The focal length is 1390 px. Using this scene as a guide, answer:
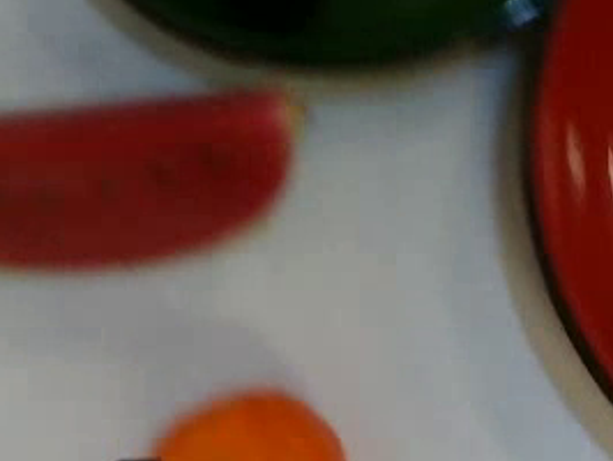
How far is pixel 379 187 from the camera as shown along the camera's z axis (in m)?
0.463

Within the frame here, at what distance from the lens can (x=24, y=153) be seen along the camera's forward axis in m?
0.407

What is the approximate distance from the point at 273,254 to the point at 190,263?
28mm

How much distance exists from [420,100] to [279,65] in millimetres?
49

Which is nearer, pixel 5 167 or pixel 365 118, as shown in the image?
pixel 5 167

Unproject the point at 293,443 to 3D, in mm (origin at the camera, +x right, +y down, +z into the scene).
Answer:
(-4, 61, 397)

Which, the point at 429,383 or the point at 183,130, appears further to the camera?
the point at 429,383

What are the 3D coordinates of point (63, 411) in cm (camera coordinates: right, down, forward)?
(-8.1, 6.1, 46.1)

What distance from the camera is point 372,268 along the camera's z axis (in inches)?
18.02

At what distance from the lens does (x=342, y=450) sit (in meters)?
0.443

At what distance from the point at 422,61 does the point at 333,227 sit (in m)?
0.061

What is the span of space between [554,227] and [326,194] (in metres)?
0.081

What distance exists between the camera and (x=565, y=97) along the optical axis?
1.403 feet

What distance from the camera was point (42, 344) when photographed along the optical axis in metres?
0.467

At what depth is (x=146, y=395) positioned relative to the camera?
1.504 ft

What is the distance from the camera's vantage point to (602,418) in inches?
17.24

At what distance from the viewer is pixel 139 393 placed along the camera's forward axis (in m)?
0.459

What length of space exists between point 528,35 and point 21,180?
17.4 centimetres

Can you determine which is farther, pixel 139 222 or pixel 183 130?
pixel 139 222

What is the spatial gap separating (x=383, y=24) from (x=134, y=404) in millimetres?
152

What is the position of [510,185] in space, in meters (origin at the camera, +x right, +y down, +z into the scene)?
(0.066, -0.015, 0.458)
